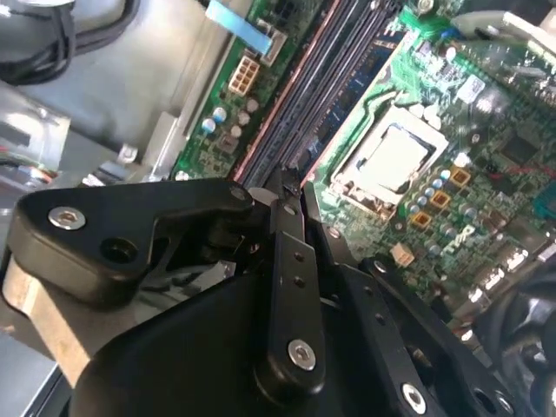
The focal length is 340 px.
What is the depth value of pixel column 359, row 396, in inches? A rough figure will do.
3 in

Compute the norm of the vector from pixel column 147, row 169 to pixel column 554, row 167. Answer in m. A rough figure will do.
0.27 m

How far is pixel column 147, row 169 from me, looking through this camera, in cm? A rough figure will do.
23 cm

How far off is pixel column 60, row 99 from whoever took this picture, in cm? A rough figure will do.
22 cm

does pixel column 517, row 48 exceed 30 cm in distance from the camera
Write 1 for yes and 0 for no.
0

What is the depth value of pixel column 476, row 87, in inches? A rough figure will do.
8 in

